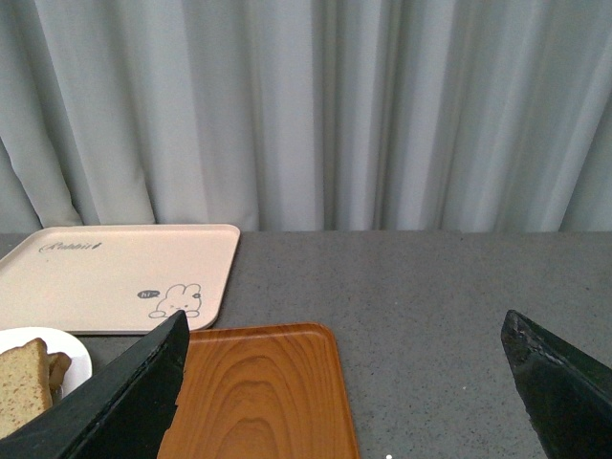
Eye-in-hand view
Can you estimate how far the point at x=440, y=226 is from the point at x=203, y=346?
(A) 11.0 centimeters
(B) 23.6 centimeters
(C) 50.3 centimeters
C
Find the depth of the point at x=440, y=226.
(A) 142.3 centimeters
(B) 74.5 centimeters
B
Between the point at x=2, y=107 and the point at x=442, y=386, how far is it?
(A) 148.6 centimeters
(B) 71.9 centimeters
B
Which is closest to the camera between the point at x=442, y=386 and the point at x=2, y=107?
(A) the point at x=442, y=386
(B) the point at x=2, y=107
A
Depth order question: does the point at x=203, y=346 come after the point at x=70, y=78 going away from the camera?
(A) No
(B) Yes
A
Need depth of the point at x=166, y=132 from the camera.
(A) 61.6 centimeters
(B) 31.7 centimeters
A
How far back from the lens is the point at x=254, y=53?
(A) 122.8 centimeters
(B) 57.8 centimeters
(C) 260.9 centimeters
B
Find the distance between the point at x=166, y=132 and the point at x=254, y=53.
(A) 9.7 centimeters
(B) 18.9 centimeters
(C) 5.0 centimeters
B
